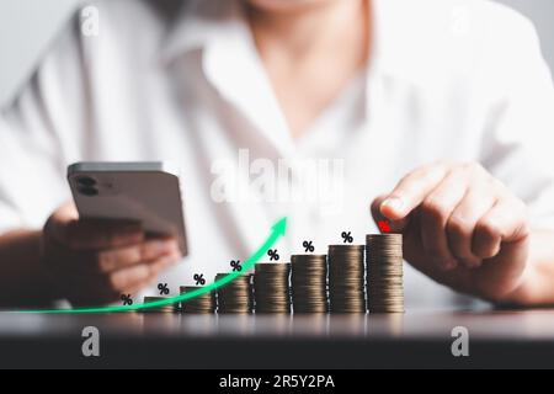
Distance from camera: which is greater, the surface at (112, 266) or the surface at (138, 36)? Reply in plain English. My answer is the surface at (138, 36).
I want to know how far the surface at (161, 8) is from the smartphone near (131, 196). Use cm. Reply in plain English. Around 41.2 cm, point to point.
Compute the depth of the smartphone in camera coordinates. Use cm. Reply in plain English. That's 79.3 cm.
